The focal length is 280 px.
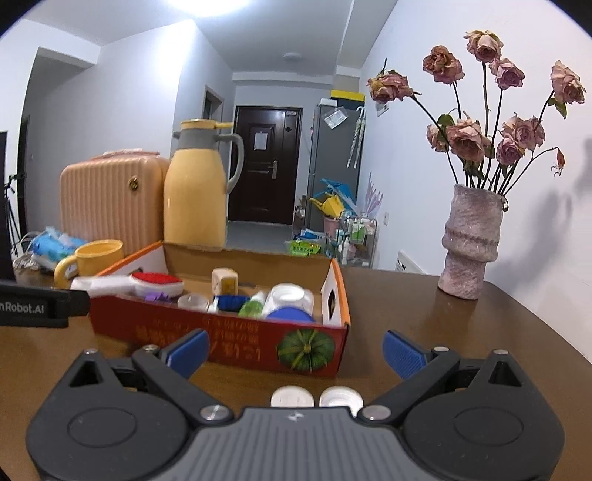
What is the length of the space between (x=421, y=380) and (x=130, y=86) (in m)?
3.498

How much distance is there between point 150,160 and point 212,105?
12.861 ft

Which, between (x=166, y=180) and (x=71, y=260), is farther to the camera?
(x=166, y=180)

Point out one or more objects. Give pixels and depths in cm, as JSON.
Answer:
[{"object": "hallway door", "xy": [266, 163], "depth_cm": 453.0}, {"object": "brown table", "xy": [463, 333], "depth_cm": 39.5}, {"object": "beige cube", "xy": [225, 280], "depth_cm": 42.6}, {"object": "white jar", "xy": [289, 298], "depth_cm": 33.8}, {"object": "red cardboard box", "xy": [237, 340], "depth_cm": 27.4}]

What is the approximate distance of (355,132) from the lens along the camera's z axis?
278.4 centimetres

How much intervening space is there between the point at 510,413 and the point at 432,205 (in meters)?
1.307

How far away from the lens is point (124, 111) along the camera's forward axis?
2.253m

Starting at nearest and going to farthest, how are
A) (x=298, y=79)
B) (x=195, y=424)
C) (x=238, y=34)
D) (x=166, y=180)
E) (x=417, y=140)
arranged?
(x=195, y=424)
(x=166, y=180)
(x=417, y=140)
(x=238, y=34)
(x=298, y=79)

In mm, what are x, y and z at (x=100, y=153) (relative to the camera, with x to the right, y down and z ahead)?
(-2287, -1323, 2393)

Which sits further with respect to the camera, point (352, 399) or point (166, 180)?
point (166, 180)

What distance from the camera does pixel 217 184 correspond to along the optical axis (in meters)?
0.529

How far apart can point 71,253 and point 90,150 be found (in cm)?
311.3

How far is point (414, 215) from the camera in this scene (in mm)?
1388

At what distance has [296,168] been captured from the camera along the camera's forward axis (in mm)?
4545

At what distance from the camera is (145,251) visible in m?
0.425

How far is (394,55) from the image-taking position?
5.176ft

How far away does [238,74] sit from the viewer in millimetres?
3797

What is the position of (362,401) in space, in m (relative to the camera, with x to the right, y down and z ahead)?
(0.062, 0.128, 0.235)
